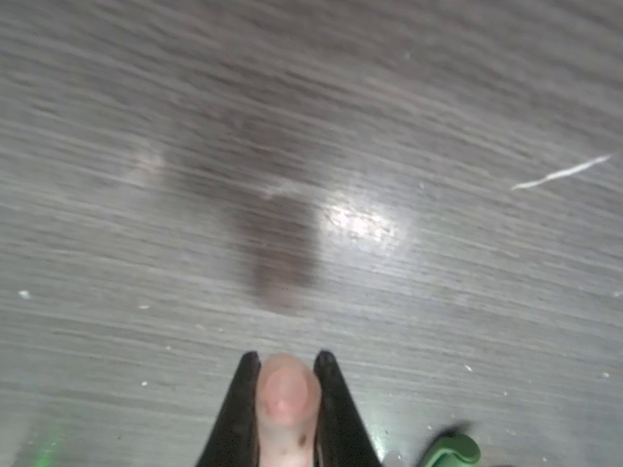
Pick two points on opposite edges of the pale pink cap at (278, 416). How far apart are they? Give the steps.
Actual size ≈ 1.3 cm
Opposite edges: (257, 413), (316, 422)
Size in the image = sqrt((316 - 257)^2 + (422 - 413)^2) = 60 px
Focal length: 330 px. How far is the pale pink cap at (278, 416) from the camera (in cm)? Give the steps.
Depth = focal length * actual size / size in the image = 330 * 1.3 / 60 = 7.2 cm
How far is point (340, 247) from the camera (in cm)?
9.7
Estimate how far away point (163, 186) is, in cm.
8.5
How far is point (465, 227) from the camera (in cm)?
9.4
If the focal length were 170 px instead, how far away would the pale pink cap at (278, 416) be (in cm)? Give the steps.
Depth = focal length * actual size / size in the image = 170 * 1.3 / 60 = 3.7 cm
